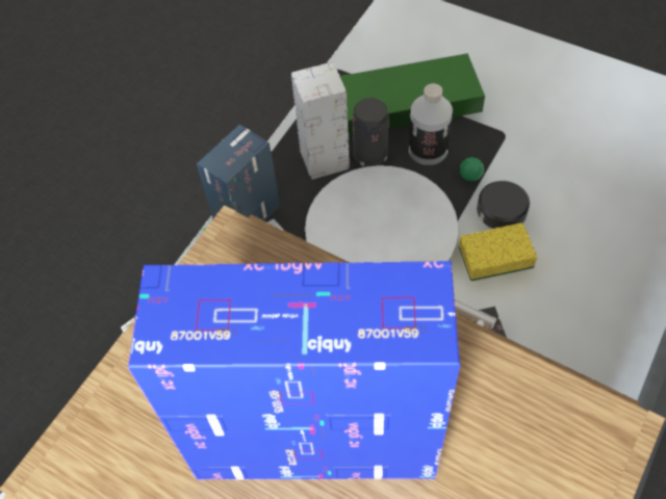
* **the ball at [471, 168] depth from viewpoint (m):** 1.40
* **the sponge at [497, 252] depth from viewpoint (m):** 1.32
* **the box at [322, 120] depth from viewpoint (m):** 1.33
